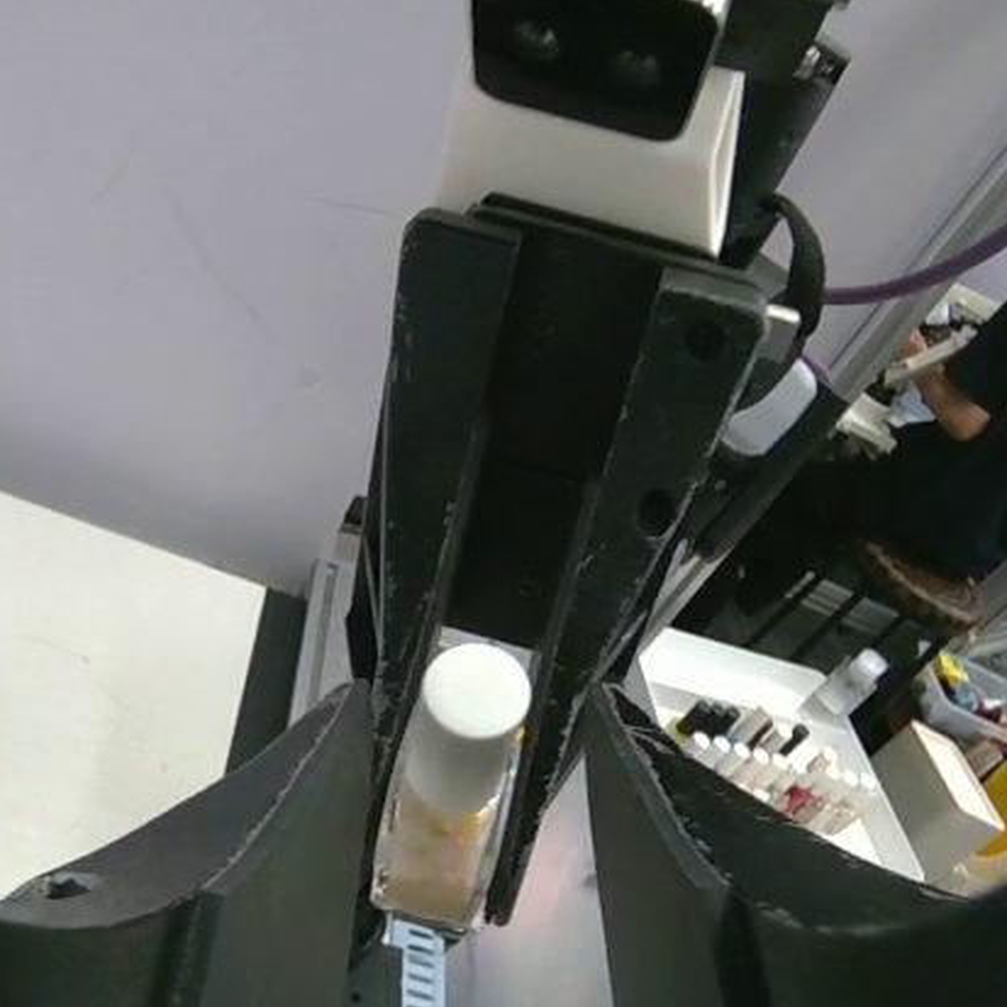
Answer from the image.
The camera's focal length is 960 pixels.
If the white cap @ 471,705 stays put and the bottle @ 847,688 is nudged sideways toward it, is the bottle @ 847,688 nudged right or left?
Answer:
left
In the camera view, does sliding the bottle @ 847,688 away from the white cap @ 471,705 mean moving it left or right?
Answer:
right
